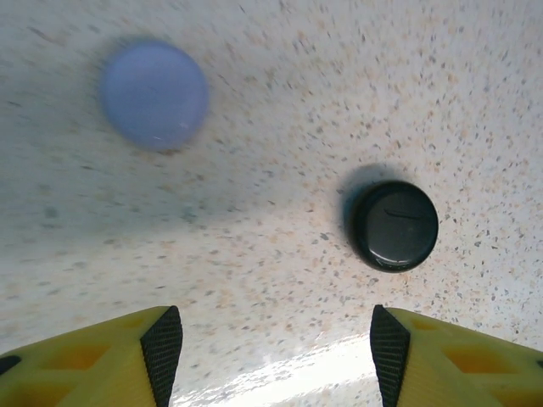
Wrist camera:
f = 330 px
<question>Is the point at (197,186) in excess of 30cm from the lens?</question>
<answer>no</answer>
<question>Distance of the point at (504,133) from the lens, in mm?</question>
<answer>Somewhere near 202mm.</answer>
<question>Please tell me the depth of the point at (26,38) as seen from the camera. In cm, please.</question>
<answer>It's roughly 15.5cm from the lens.</answer>
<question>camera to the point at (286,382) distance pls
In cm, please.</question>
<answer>It's roughly 17.5cm from the lens.</answer>
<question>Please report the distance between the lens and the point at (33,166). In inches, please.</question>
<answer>Close to 6.1in.</answer>
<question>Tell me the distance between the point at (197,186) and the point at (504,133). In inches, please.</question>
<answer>It comes to 7.4in.</answer>
